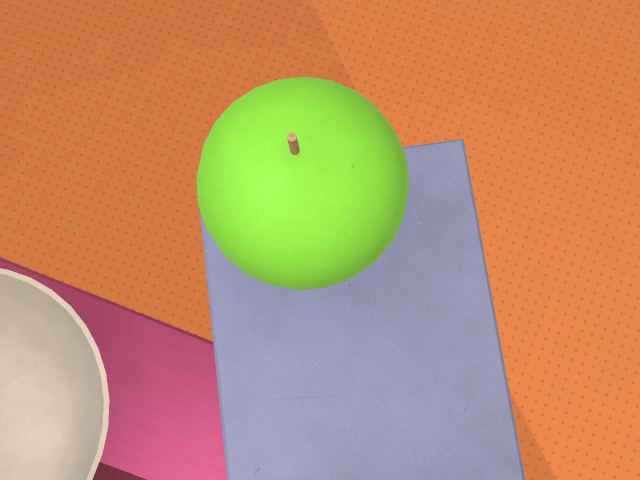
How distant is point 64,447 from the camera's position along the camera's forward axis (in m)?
0.53

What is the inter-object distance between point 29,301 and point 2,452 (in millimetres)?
88

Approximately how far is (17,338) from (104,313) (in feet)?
0.17

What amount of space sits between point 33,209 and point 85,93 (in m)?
0.21

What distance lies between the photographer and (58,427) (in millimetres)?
534

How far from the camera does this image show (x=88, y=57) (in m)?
1.58

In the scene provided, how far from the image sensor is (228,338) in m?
0.29

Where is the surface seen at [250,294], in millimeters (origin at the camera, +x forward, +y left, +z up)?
(294, 22, -17)

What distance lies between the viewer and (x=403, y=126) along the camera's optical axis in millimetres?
1513

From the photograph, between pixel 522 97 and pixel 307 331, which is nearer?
pixel 307 331

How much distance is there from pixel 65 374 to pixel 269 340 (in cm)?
28.2

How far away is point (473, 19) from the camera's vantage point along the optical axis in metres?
1.55

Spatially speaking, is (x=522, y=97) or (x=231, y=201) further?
(x=522, y=97)

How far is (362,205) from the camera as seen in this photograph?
24.8 cm

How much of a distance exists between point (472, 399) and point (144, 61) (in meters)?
1.37

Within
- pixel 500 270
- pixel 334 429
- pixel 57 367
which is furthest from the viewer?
pixel 500 270

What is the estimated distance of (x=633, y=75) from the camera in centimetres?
151.3

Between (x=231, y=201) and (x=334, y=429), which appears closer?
(x=231, y=201)

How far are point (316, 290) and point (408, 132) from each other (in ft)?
4.07

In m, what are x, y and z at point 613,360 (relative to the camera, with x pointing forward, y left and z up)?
(1.401, -0.438, -0.180)

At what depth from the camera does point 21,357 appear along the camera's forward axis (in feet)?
1.79

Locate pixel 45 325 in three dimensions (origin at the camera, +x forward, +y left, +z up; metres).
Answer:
(0.533, 0.156, -0.049)

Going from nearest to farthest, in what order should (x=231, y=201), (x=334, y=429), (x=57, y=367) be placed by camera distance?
(x=231, y=201)
(x=334, y=429)
(x=57, y=367)
